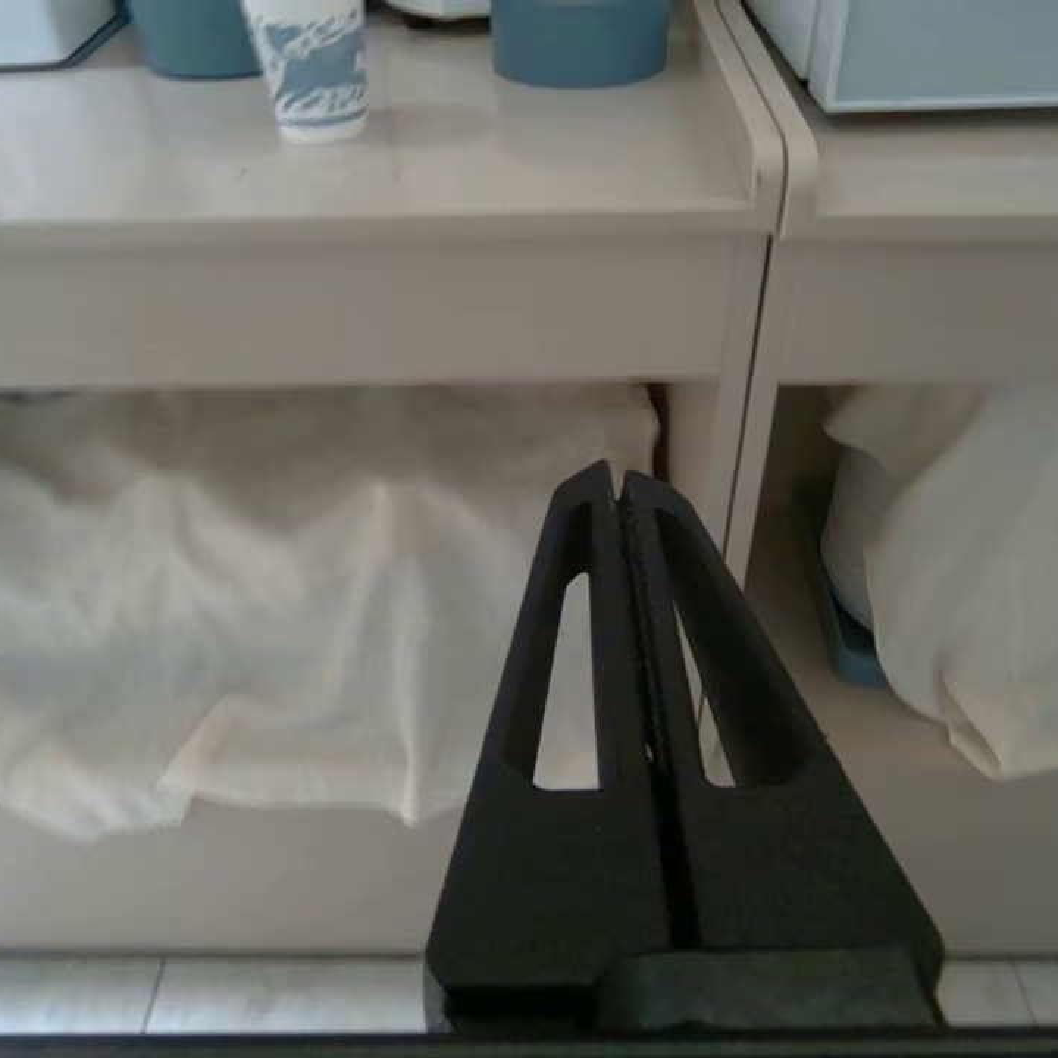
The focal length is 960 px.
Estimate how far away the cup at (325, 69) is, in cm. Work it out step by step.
Physical span ≈ 5.4 cm
Edges: (265, 72), (364, 68)
Apparent span = √((364 - 265)² + (72 - 68)²) = 99 px
Distance = focal length · physical span / apparent span = 960 · 5.4 / 99 = 52.4 cm
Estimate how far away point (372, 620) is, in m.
0.776
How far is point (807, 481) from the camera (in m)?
1.009
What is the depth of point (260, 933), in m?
1.034
